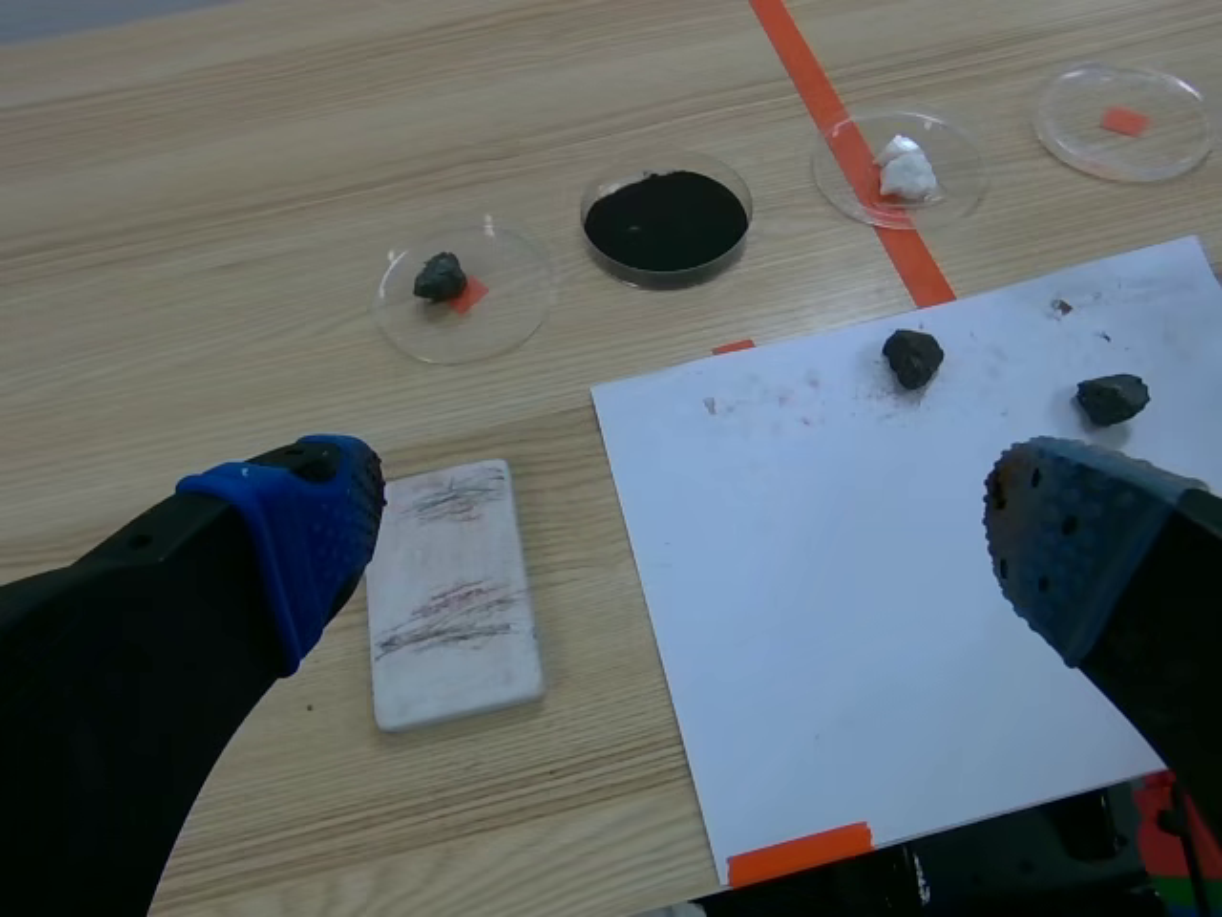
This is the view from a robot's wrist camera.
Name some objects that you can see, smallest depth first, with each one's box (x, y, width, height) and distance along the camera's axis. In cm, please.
1. orange tape strip: [727, 821, 146, 67]; 25.4 cm
2. white paper sheet: [594, 239, 628, 644]; 28.7 cm
3. dark grey rock: [1077, 374, 72, 52]; 31.2 cm
4. dark grey rock: [882, 331, 61, 59]; 32.7 cm
5. dark grey rock: [412, 252, 56, 50]; 36.9 cm
6. orange tape strip: [750, 0, 207, 308]; 37.7 cm
7. clear petri dish: [370, 214, 186, 151]; 38.3 cm
8. orange tape strip: [449, 275, 40, 40]; 38.4 cm
9. white rock: [874, 136, 64, 65]; 38.5 cm
10. clear petri dish: [579, 151, 173, 137]; 39.1 cm
11. black powder: [584, 170, 164, 101]; 39.4 cm
12. clear petri dish: [811, 109, 176, 120]; 40.6 cm
13. clear petri dish: [1035, 63, 177, 118]; 41.2 cm

